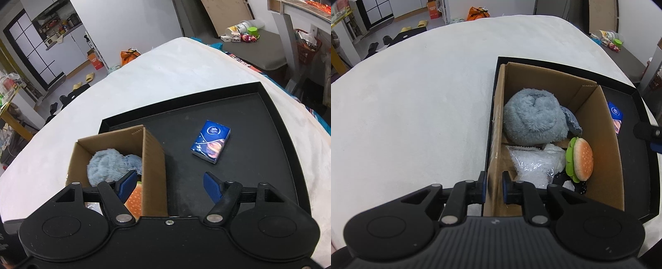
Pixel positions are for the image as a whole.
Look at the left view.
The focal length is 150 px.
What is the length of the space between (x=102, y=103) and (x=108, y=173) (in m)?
0.316

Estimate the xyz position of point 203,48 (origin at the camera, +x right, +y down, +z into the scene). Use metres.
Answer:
(0.115, -0.293, 0.445)

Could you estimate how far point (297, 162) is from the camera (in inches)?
7.00

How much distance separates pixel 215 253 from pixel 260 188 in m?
0.056

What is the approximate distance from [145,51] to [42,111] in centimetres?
181.2

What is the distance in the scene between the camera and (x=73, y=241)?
37mm

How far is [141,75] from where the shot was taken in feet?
1.534

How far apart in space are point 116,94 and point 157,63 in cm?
16.7

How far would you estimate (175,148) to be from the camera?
0.929 feet

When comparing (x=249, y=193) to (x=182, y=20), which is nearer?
(x=249, y=193)

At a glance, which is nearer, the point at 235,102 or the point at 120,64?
the point at 235,102

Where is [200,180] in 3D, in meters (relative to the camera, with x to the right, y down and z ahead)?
(0.051, 0.070, 0.239)

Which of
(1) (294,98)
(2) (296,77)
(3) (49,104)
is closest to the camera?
(1) (294,98)

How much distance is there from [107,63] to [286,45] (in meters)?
1.356

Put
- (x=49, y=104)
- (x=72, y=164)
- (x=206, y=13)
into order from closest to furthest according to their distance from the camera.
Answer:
(x=72, y=164) < (x=206, y=13) < (x=49, y=104)

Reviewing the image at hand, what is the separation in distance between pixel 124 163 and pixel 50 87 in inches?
122.27

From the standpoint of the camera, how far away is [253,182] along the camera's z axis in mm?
210

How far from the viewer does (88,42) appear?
122.4 cm

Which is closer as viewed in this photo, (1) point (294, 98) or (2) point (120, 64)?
(1) point (294, 98)

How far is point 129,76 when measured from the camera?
48.9 cm

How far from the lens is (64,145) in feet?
1.333

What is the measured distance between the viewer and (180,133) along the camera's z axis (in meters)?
0.295

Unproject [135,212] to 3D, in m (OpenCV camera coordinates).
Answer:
(-0.044, 0.099, 0.183)
